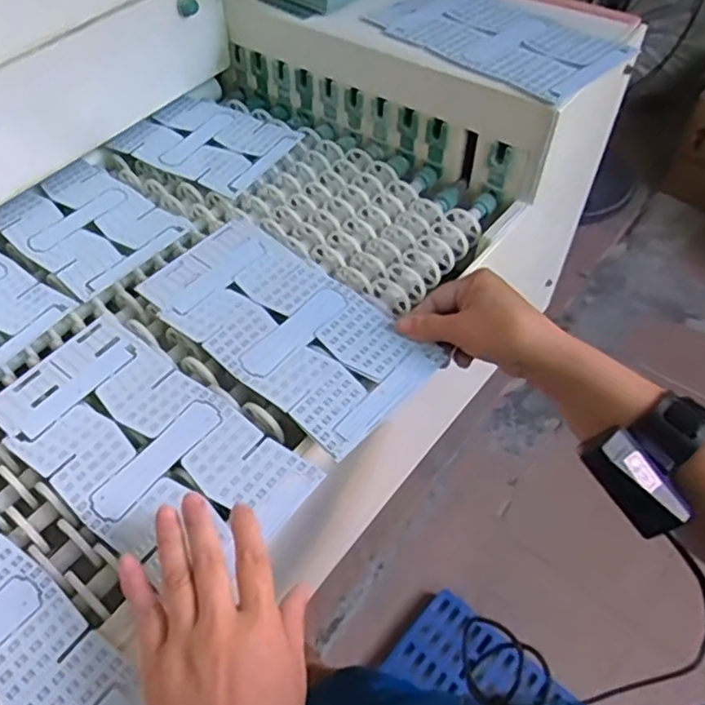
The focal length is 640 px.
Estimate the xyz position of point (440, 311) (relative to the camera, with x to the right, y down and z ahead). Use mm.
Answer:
(70, -34, 529)

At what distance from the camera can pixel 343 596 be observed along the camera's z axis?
1345 millimetres

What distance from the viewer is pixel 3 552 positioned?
0.41m

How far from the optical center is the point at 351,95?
0.71 meters

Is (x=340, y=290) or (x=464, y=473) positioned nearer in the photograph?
(x=340, y=290)

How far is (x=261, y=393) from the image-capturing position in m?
0.49

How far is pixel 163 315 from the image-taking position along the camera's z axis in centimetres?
53.6

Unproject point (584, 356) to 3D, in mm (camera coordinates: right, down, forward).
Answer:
(165, 2, 482)

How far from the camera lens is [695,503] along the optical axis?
0.44 meters

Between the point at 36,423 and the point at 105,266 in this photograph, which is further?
the point at 105,266

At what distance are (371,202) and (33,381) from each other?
36.4cm

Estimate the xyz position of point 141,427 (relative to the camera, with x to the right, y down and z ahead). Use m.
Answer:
(-0.158, 0.056, 0.470)

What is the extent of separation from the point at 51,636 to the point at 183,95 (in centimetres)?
62.3

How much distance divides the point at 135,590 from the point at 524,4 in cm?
67.8

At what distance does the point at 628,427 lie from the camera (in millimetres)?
453

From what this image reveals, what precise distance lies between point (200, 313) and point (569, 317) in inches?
60.60

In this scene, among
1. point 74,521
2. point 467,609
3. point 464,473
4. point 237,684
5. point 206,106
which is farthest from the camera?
point 464,473

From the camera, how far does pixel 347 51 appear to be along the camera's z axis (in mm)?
674

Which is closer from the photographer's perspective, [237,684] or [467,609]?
[237,684]

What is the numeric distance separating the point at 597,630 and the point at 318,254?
41.40 inches

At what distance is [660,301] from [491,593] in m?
0.95

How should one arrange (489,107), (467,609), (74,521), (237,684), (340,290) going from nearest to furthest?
(237,684), (74,521), (340,290), (489,107), (467,609)

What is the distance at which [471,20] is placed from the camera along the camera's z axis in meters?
0.68
